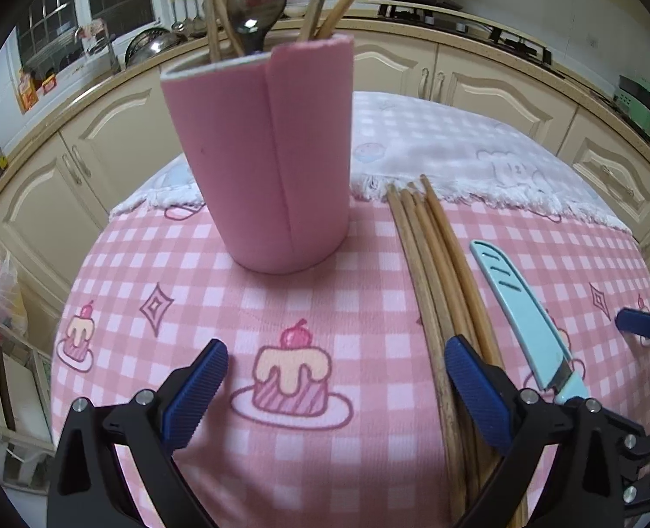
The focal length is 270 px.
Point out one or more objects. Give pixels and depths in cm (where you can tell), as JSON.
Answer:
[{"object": "dark spoon", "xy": [255, 14]}, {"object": "pink checked tablecloth", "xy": [315, 313], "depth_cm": 13.0}, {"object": "light blue knife", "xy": [524, 317], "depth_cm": 11.6}, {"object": "pink holder cup", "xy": [263, 166], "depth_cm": 8.8}]

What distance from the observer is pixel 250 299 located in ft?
0.445

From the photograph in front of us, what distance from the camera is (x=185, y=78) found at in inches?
2.35

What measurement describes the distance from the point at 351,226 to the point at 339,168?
54mm

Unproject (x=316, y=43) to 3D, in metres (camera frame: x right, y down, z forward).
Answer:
(-0.003, -0.067, 0.061)

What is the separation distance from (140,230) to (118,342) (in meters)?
0.091

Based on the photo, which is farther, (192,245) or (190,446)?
(192,245)

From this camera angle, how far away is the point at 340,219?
0.453 feet

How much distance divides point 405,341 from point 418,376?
0.059 feet

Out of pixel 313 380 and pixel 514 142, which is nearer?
pixel 313 380

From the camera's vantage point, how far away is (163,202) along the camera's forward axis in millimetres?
182

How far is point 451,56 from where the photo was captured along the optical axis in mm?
487

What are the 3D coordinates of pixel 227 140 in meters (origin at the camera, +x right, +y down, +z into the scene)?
(-0.033, -0.041, 0.078)

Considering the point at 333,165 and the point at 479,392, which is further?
the point at 333,165

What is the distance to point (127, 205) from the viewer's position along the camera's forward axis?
18.8 centimetres

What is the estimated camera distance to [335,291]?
0.137 m

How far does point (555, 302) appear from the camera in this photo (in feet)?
0.396

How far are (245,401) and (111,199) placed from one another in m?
1.068
